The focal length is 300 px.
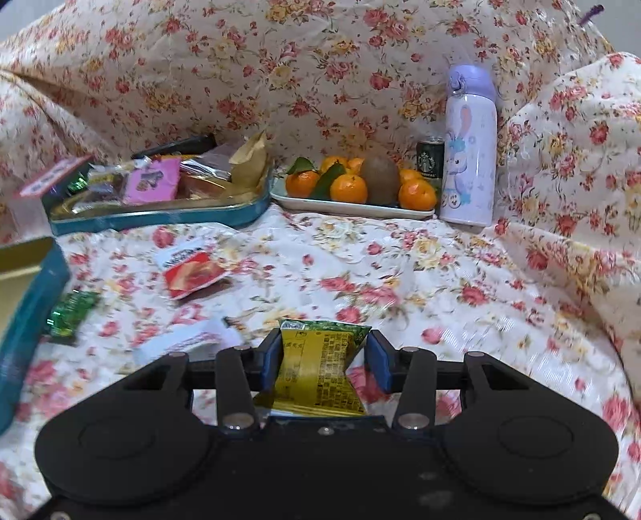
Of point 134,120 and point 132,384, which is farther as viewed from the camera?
point 134,120

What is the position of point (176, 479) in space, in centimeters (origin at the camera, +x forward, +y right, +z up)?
(3.6, -2.6, -3.7)

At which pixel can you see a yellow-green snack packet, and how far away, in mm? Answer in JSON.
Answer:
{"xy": [317, 372], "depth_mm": 113}

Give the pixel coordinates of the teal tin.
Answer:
(28, 303)

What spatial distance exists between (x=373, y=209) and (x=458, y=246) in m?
0.096

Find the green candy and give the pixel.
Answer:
(70,315)

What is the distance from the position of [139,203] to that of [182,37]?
0.785ft

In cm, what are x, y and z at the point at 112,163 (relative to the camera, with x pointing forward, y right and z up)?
(40.1, -37.8, 17.5)

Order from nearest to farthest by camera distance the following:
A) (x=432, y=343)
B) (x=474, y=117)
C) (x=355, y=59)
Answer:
(x=432, y=343) → (x=474, y=117) → (x=355, y=59)

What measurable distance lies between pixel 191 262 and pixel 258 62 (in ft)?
0.929

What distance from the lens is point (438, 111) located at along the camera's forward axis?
13.67 inches

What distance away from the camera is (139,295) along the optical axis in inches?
7.70

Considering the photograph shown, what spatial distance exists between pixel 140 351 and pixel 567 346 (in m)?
0.276

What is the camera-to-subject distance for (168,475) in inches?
1.41

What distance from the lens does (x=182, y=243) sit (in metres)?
0.250

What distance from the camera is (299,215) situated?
1.009ft

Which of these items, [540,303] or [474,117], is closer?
[540,303]

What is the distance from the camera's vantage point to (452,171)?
0.301 m

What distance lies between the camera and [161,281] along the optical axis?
0.212m

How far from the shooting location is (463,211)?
29.9 cm
